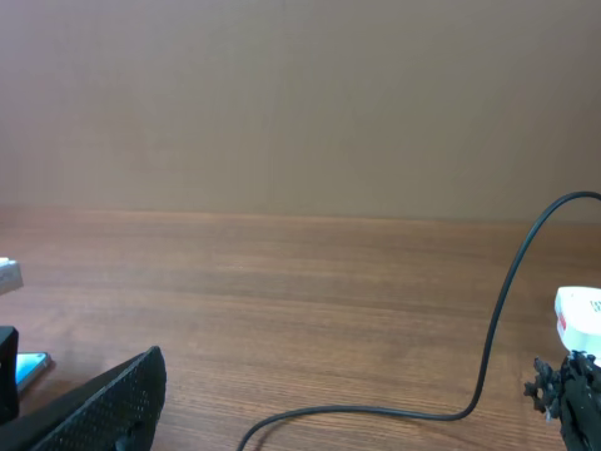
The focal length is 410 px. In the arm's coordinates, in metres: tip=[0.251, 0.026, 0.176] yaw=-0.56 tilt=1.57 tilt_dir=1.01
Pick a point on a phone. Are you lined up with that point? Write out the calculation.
Phone: at (33, 362)
Where the gripper would land if lowered vertically: below the image
Gap right in the image ≈ -0.303 m
Gap up in the image ≈ 0.202 m
Image right, in the arm's axes = (cos(yaw), sin(yaw)) = (cos(-0.56), sin(-0.56)) = (0.847, -0.531)
Image up, in the arm's axes = (-sin(yaw), cos(yaw)) = (0.531, 0.847)
Move = gap right · image right + gap up · image up = -0.303 · (0.847, -0.531) + 0.202 · (0.531, 0.847) = (-0.149, 0.332) m
Target = tip + move = (0.251, 0.026) + (-0.149, 0.332) = (0.102, 0.358) m
Distance to move = √((-0.149)² + 0.332²) = 0.364 m
Lined up (within 0.02 m)? 0.364 ≥ 0.02, so no
